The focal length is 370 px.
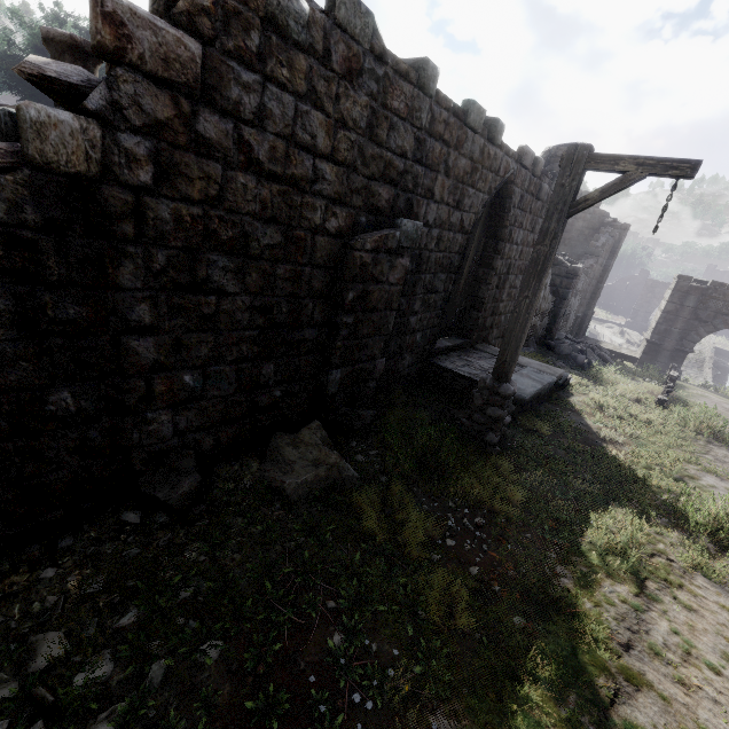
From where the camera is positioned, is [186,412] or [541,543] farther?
[541,543]

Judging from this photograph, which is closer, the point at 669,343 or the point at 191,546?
the point at 191,546

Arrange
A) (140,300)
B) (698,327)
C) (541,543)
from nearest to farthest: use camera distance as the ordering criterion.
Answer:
(140,300), (541,543), (698,327)

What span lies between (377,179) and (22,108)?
3727mm

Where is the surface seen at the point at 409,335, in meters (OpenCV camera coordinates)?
(0.93, -0.60, 7.52)

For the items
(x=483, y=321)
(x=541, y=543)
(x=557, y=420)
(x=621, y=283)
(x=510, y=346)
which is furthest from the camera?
(x=621, y=283)

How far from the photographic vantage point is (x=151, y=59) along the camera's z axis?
2.78 metres

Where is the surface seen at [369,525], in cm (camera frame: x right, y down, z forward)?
(6, 177, 403)

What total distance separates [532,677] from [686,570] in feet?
9.20

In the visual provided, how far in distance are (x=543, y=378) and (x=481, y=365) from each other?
148 cm

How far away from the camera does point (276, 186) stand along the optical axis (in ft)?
13.0

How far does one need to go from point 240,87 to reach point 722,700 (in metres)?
6.71

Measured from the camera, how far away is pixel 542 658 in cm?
312

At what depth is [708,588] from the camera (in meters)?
4.18

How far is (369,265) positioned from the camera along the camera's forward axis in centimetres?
525

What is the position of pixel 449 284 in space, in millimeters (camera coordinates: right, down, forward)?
(1897, -1767, 8146)

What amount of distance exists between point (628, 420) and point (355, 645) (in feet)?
31.2

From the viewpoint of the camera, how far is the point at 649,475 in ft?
21.0

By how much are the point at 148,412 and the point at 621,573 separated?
5507 millimetres

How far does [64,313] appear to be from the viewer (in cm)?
294

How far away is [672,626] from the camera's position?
360cm

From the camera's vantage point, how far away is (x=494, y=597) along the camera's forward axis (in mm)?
3730

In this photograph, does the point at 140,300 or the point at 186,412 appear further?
the point at 186,412
